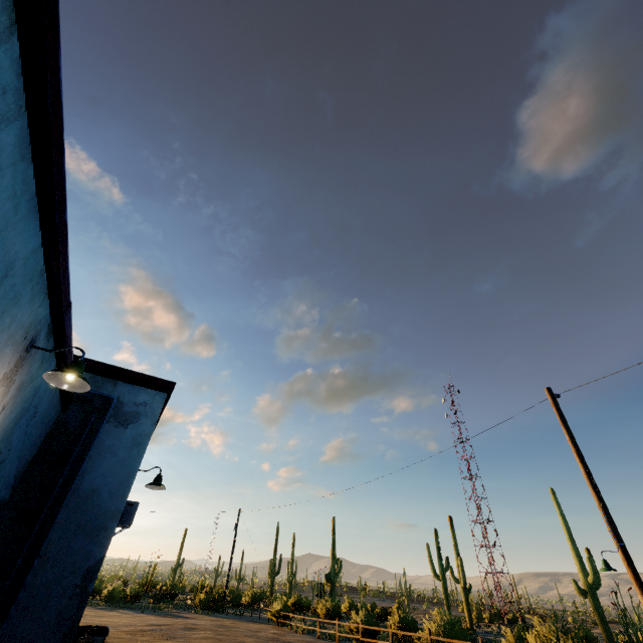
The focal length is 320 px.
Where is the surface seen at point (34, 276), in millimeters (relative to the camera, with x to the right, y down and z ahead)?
(-2764, -431, 3098)

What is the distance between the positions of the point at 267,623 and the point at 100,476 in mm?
29676

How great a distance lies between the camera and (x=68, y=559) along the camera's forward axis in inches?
193

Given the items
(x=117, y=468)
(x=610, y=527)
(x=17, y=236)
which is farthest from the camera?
(x=610, y=527)

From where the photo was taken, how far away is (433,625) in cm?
1344

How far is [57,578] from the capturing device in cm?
475

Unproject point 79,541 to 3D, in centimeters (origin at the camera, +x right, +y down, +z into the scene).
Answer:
(-381, 346, 507)

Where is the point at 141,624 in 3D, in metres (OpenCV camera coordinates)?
(-9.61, 16.13, 17.12)

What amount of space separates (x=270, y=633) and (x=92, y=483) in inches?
787

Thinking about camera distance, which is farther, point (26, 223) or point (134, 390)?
point (134, 390)

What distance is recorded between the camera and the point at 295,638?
17.3 m

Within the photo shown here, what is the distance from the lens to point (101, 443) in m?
5.90

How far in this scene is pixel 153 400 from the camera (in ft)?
22.1

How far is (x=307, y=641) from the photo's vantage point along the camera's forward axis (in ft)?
55.4

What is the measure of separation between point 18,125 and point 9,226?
2.47ft

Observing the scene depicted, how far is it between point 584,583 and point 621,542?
2413 centimetres

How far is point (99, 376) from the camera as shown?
6492mm

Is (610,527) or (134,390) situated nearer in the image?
(134,390)

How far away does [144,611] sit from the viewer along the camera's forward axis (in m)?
25.3

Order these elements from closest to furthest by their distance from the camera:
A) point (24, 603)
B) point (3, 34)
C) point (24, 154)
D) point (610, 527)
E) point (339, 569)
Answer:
1. point (3, 34)
2. point (24, 154)
3. point (24, 603)
4. point (610, 527)
5. point (339, 569)

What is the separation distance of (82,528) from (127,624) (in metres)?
18.3

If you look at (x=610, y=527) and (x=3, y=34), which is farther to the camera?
(x=610, y=527)

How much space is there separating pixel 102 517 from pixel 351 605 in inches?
1651
